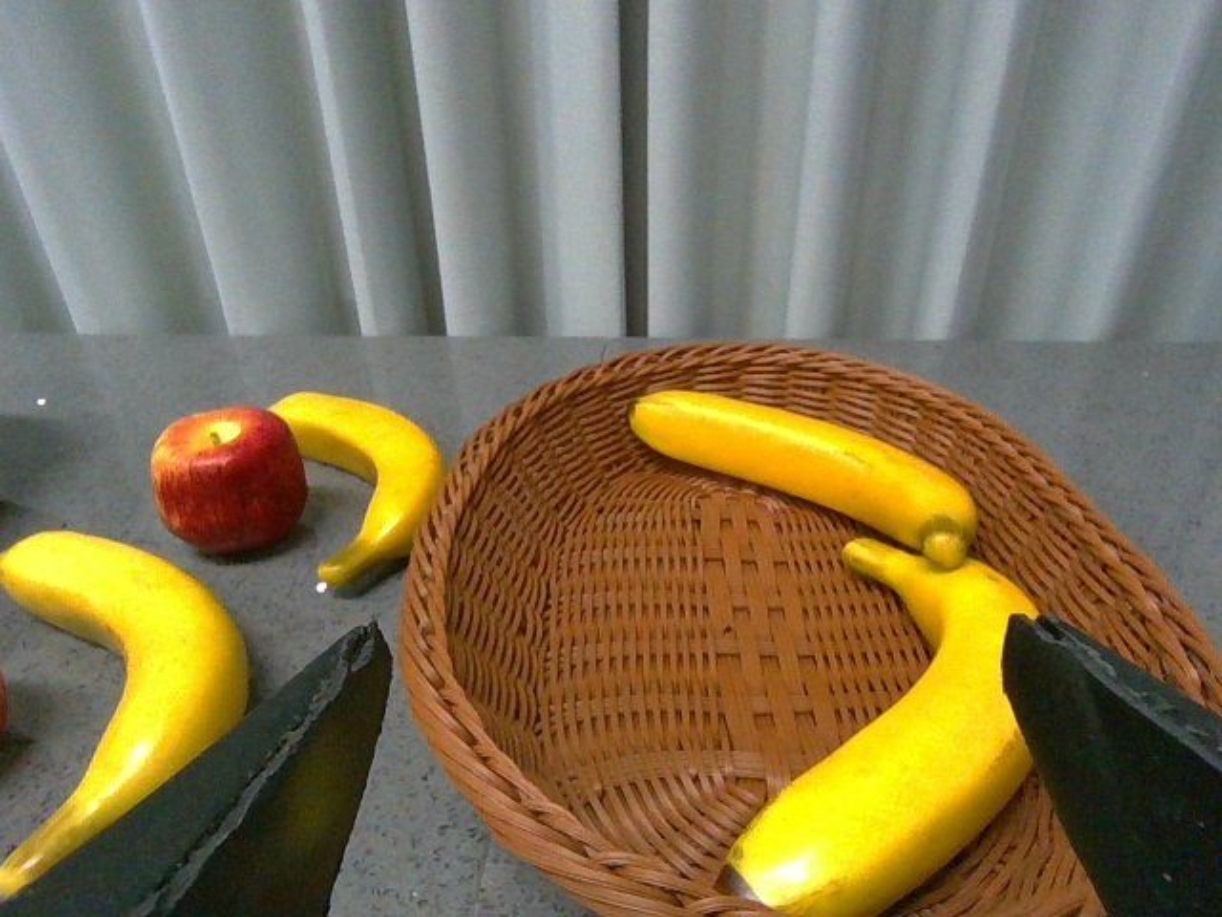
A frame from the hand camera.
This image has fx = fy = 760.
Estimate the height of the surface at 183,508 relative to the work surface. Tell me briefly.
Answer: Its height is 1.5 in.
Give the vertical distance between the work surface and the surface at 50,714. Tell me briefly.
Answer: It's 0.0 in up.
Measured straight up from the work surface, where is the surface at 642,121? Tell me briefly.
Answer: It's 6.5 in up.
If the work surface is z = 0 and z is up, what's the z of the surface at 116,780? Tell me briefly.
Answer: Its height is 1.5 in.
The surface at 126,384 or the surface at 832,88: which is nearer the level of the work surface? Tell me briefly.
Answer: It's the surface at 126,384.
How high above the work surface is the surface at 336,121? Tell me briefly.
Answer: It's 6.7 in up.
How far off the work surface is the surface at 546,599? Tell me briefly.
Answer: It's 0.6 in up.
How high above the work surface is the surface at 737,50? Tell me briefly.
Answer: Its height is 8.5 in.
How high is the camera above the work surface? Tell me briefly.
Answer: It's 9.1 in up.
